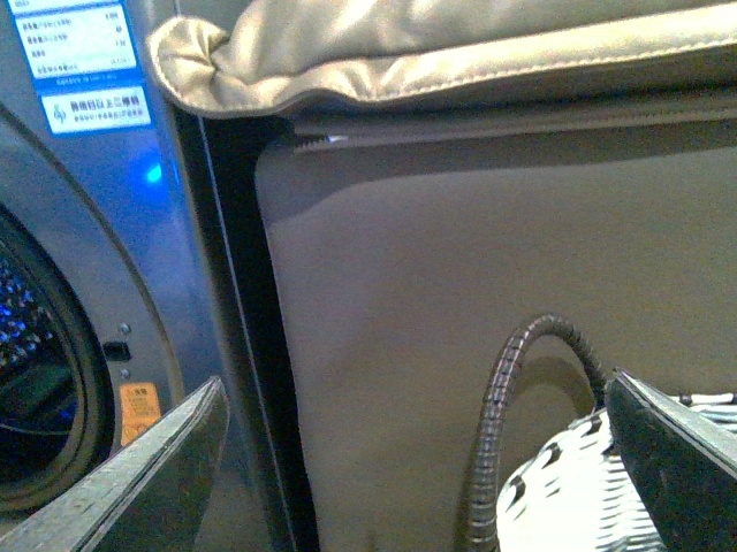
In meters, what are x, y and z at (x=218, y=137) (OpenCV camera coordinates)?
(-0.093, -0.089, 0.281)

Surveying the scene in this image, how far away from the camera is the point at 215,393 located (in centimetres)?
9.3

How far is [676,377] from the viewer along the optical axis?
0.291 meters

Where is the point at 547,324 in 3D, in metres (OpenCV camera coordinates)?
(0.090, 0.022, 0.230)

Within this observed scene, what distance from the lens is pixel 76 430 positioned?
1.239 feet

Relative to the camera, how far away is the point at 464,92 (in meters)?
0.226

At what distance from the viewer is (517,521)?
216 millimetres

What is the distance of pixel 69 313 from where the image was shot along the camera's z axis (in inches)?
12.80

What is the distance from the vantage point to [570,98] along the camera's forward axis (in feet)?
0.792

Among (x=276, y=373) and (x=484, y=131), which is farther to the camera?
(x=276, y=373)

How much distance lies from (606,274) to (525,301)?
49 mm

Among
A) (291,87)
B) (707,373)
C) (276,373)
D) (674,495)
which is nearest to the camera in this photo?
(674,495)

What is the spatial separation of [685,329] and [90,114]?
37.2 centimetres

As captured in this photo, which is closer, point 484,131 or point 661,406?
point 661,406

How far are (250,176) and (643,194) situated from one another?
237 mm

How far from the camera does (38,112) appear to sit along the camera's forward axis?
25.7cm

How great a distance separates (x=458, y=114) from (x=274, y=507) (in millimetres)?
331

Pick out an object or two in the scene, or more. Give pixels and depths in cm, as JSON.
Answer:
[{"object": "black-and-white basket", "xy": [576, 489], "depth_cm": 26.7}, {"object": "grey ribbed hose", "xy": [498, 392], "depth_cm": 19.7}]
